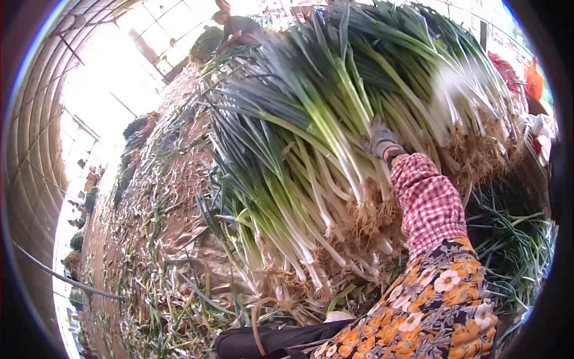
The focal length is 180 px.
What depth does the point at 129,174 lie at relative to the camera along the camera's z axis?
200.8 centimetres

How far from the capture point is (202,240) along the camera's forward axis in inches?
40.84

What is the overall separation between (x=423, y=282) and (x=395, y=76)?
60.6 centimetres

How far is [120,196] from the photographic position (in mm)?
1879

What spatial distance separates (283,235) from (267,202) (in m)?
0.139

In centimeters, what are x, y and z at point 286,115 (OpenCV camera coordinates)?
(0.7, -22.5, 63.2)

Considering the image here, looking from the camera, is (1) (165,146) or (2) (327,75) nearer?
(2) (327,75)

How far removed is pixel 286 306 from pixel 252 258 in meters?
0.287

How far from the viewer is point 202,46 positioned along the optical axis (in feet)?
10.888

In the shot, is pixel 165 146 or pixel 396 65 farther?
pixel 165 146

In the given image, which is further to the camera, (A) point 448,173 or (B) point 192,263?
(B) point 192,263

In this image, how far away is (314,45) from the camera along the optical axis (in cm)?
56.5

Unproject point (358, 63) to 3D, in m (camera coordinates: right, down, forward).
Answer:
(0.290, -0.454, 0.575)

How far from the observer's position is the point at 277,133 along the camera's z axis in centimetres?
65.1

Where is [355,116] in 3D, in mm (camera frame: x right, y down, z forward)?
(219, -193, 516)

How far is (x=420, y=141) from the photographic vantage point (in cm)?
44.2

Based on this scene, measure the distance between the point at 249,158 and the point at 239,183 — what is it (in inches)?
4.14

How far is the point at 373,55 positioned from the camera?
47.9 cm

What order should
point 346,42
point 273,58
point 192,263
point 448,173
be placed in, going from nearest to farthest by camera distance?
point 448,173 < point 346,42 < point 273,58 < point 192,263

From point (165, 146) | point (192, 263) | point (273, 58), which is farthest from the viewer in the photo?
point (165, 146)

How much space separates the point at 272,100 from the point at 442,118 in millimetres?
626

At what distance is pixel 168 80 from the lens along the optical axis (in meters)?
4.451

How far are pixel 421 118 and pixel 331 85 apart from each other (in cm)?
32.6
